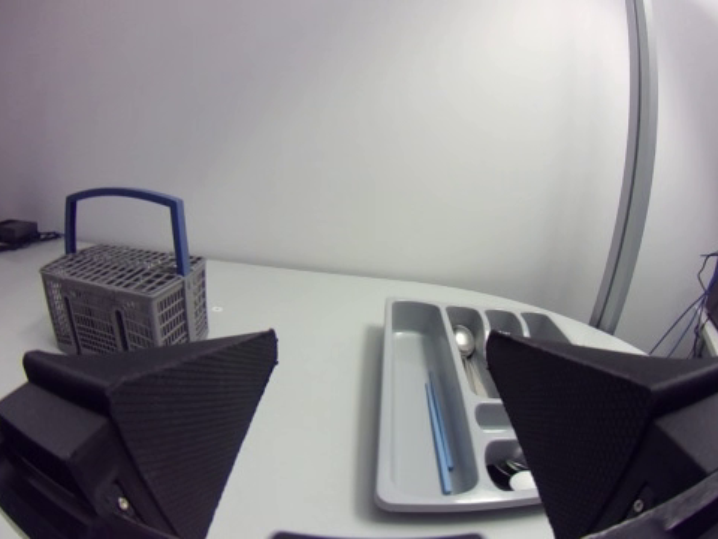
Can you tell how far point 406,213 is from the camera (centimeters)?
78.6 centimeters
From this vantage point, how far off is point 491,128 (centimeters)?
71.5 centimeters
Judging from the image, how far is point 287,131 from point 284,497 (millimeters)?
717 millimeters
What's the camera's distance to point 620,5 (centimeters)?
55.4 centimeters
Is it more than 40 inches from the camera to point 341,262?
no
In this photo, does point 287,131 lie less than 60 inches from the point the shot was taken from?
yes
